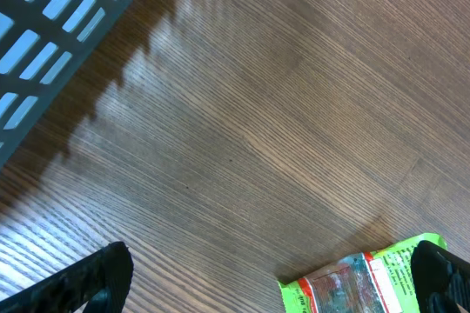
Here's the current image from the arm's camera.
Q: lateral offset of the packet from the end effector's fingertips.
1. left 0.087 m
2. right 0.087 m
2. right 0.087 m
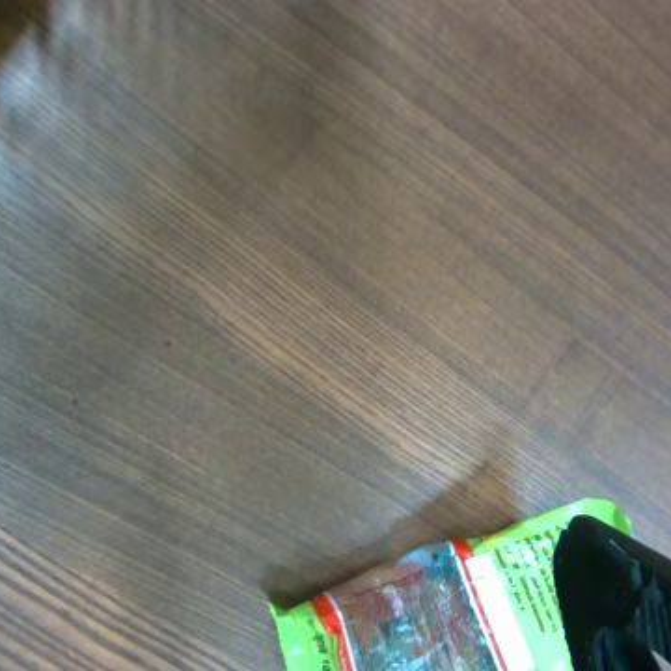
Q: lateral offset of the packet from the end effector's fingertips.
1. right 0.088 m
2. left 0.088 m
1. right 0.088 m
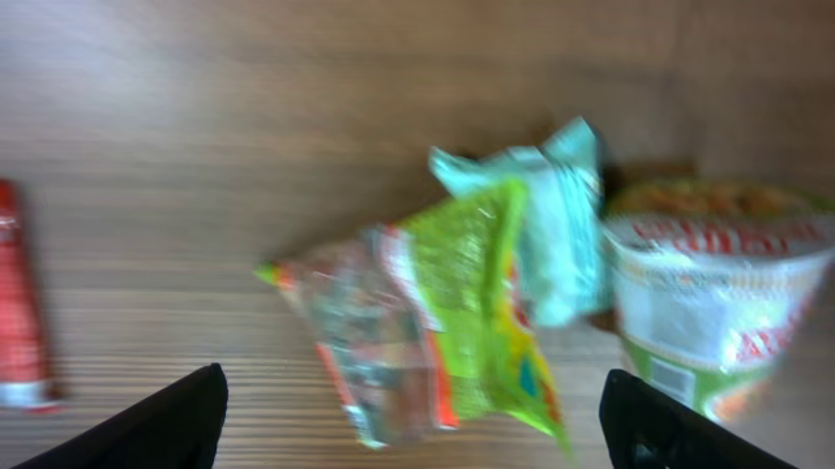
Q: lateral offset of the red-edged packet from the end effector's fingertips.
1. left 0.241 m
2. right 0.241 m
1. left 0.241 m
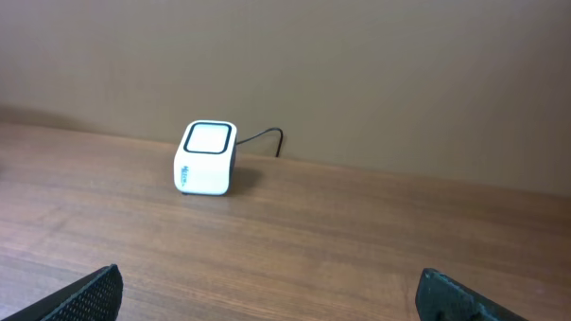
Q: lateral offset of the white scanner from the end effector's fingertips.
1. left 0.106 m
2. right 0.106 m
1. left 0.106 m
